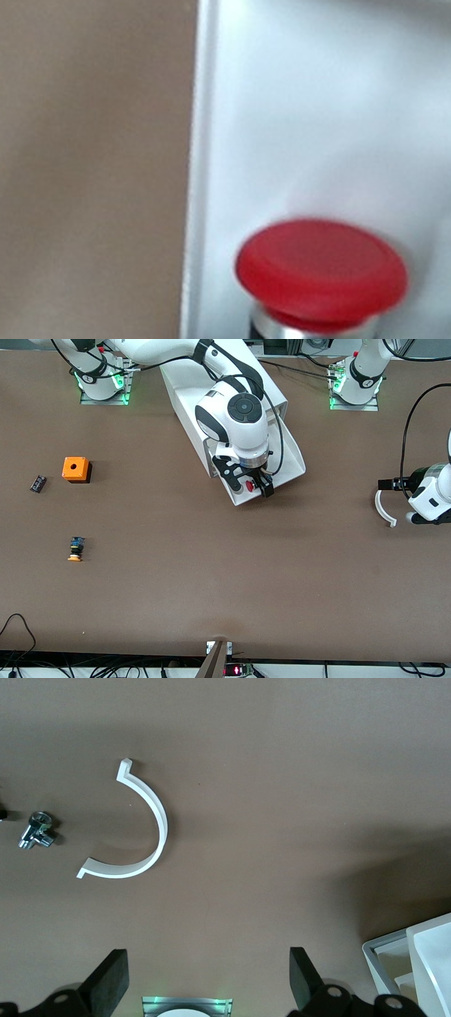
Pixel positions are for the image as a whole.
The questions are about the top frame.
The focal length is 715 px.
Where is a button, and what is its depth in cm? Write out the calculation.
Position in the image: (319, 271)
Endpoints: (235, 257), (402, 294)
Size in the image = sqrt((402 - 235)^2 + (294 - 257)^2) = 171 px
Real size ≈ 3.9 cm
Distance = focal length * real size / size in the image = 715 * 3.9 / 171 = 16.3 cm
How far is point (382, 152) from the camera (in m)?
0.170
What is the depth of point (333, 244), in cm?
16.8
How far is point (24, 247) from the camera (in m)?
0.351
